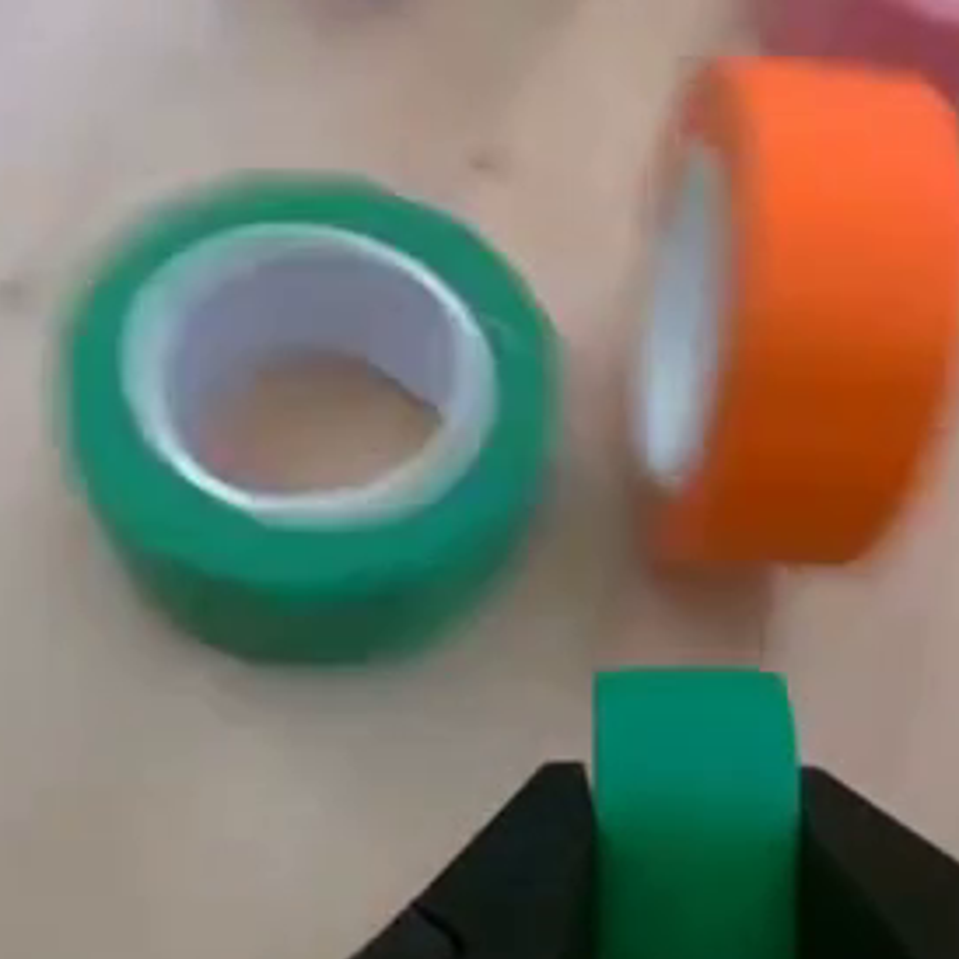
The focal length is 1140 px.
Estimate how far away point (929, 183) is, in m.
0.120
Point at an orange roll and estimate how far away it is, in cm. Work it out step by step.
Location: (820, 222)
Endpoints: (772, 562), (843, 66)
Size in the image = √((843 − 772)² + (562 − 66)²) = 501 px
True size ≈ 5.6 cm
Distance = focal length × true size ÷ size in the image = 1140 × 5.6 ÷ 501 = 12.7 cm
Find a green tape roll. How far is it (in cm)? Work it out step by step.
Location: (285, 267)
Endpoints: (68, 420), (551, 420)
Size in the image = 551 − 68 = 483 px
True size ≈ 5.7 cm
Distance = focal length × true size ÷ size in the image = 1140 × 5.7 ÷ 483 = 13.5 cm
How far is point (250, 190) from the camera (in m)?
0.148
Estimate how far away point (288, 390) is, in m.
0.164
